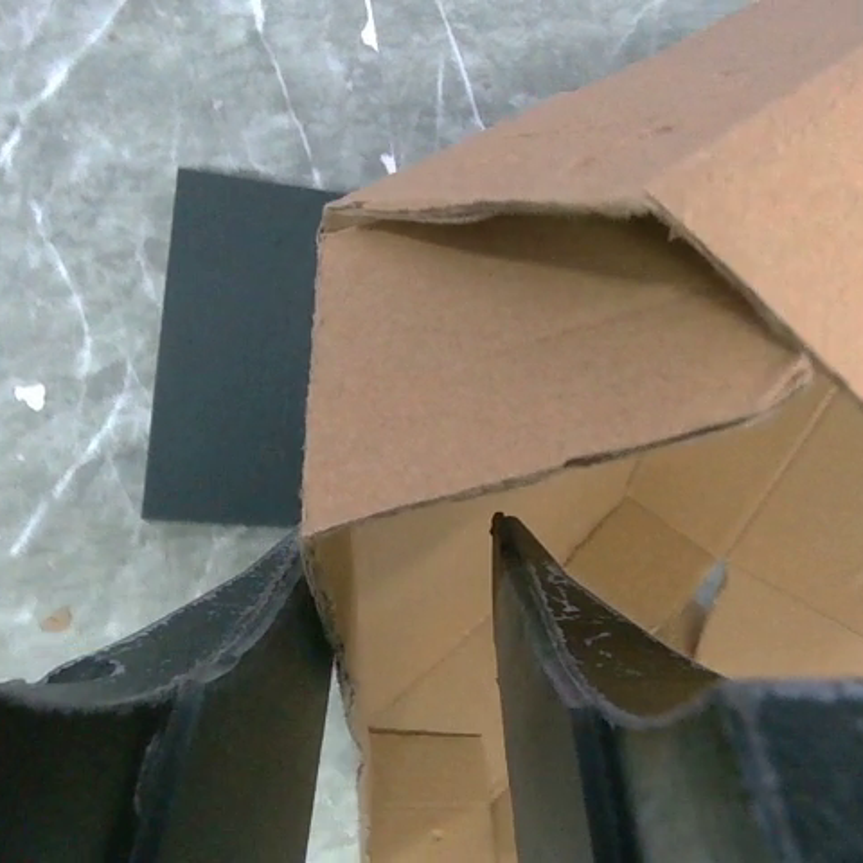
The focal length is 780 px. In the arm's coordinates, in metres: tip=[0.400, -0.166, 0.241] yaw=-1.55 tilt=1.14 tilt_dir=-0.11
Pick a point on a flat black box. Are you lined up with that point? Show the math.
Flat black box: at (229, 342)
Going straight down, the gripper lands at: (417, 527)
Error right in the picture ≈ -0.040 m
Error up in the picture ≈ 0.100 m
Picture right, in the arm's axes = (cos(yaw), sin(yaw)) = (cos(-1.55), sin(-1.55)) = (0.021, -1.000)
Picture up, in the arm's axes = (-sin(yaw), cos(yaw)) = (1.000, 0.021)
Move = error right × picture right + error up × picture up = -0.040 × (0.021, -1.000) + 0.100 × (1.000, 0.021) = (0.099, 0.042) m
Target = tip + move = (0.400, -0.166) + (0.099, 0.042) = (0.499, -0.124) m
Length of the move = √(0.099² + 0.042²) = 0.108 m
Lined up (within 0.02 m)? 0.108 ≥ 0.02, so no
